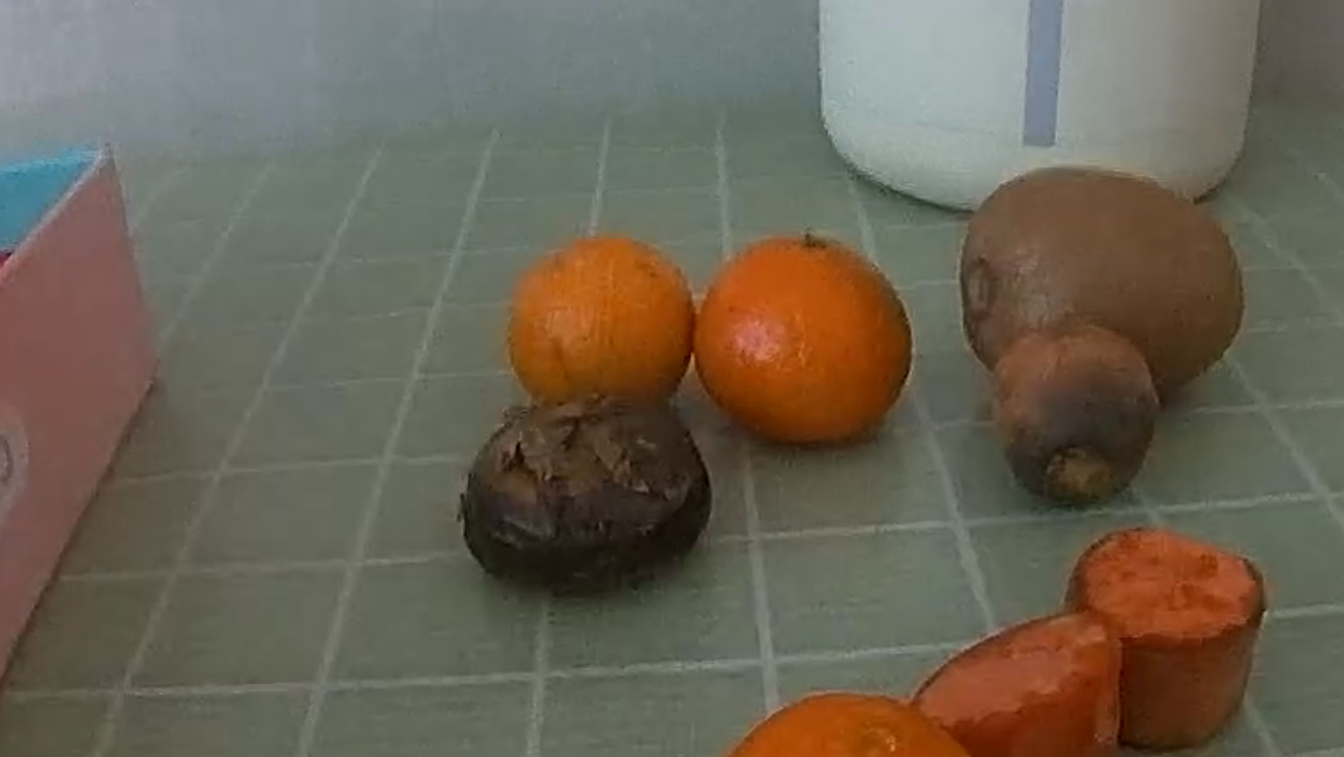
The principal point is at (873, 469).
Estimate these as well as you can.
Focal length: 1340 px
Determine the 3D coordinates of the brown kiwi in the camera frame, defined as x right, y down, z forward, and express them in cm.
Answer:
4.8, -4.3, 25.3
